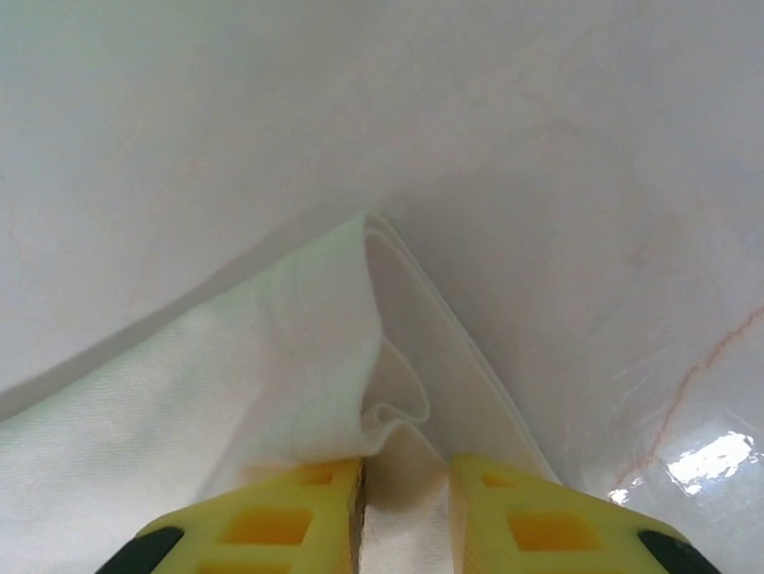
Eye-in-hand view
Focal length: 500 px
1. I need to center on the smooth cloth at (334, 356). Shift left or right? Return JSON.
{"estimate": "left"}
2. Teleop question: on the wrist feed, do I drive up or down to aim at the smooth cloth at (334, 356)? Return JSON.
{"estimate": "up"}
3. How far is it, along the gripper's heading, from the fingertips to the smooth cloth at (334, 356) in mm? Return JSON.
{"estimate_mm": 11}
